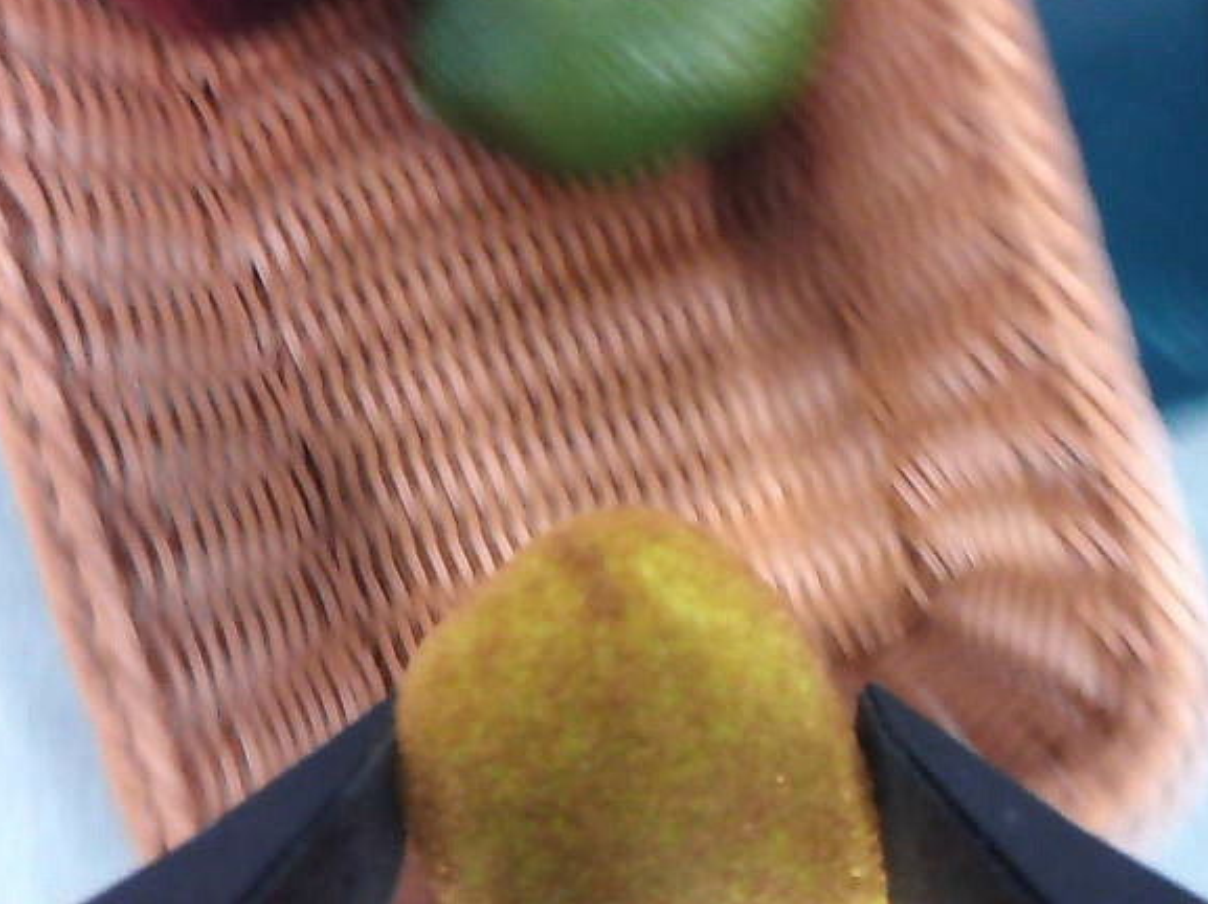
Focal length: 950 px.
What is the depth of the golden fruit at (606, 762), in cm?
11.0
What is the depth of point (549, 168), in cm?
19.8
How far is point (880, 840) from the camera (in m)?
0.112
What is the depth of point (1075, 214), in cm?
16.9
